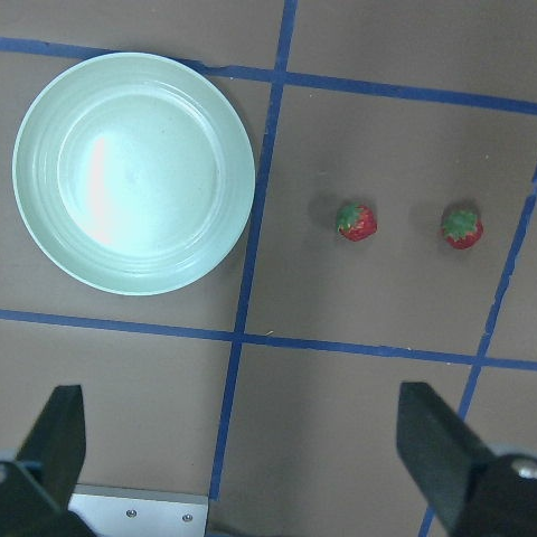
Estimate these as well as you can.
Moving the plate located at (134, 172) which way, right or left, would make it more off-centre in the picture? Left
Scanning this image left to right, as in English, would you reach the plate located at (134, 172) before or after the centre? Before
Suppose a grasp at the current spot misses the red strawberry located at (356, 220). Seen from the camera, which side of the empty grasp is the red strawberry located at (356, 220) on, left or right? Right
